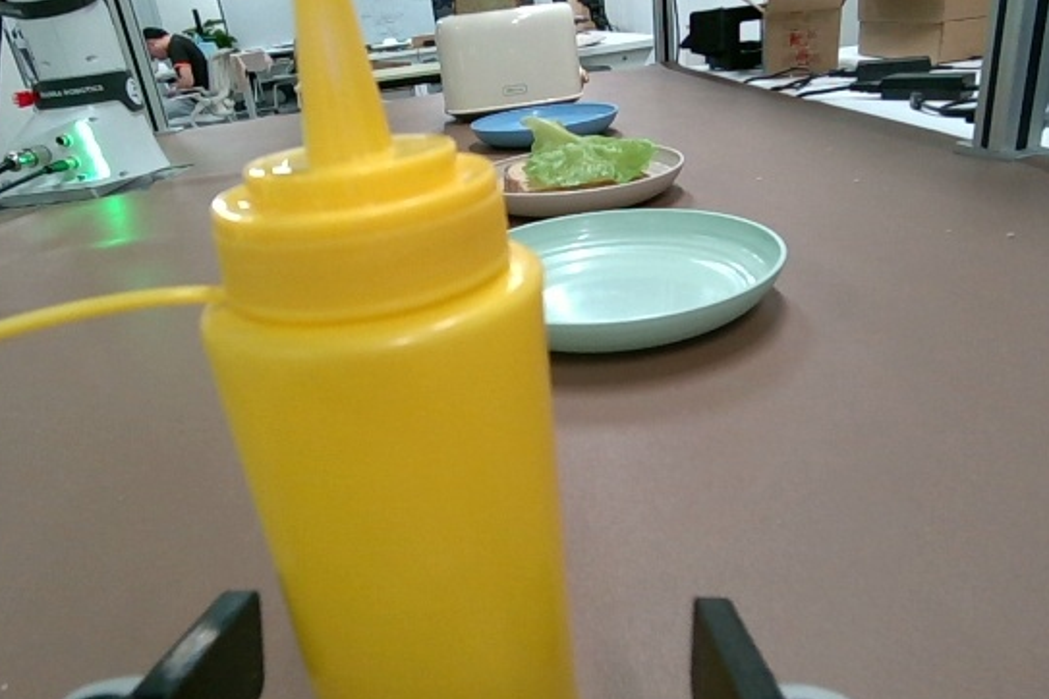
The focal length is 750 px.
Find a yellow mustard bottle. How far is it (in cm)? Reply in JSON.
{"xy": [375, 329], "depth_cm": 10.7}
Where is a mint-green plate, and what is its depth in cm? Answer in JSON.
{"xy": [636, 279], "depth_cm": 45.5}
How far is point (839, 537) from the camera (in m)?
0.239
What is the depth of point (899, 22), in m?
1.368
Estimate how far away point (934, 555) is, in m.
0.227
